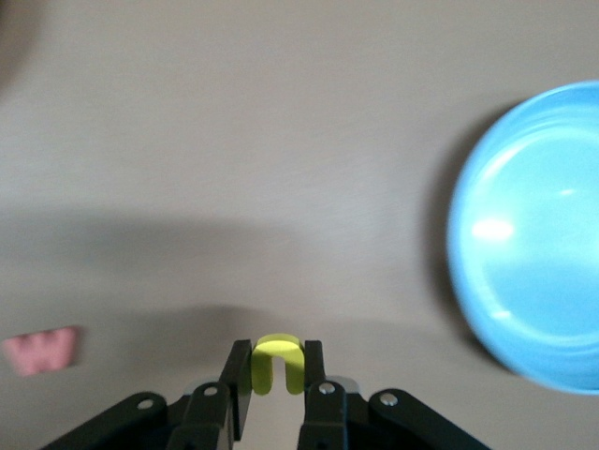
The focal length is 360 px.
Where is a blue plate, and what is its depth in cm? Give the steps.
Position in the image: (522, 233)
Opposite edges: (523, 103), (523, 374)
Size in pixels = 374 − 103 = 271 px
Real size ≈ 16.8 cm
Distance from the camera = focal length × real size ÷ size in pixels = 360 × 16.8 ÷ 271 = 22.3 cm
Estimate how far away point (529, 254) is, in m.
0.245
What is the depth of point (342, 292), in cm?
23.8
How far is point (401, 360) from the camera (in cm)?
24.1
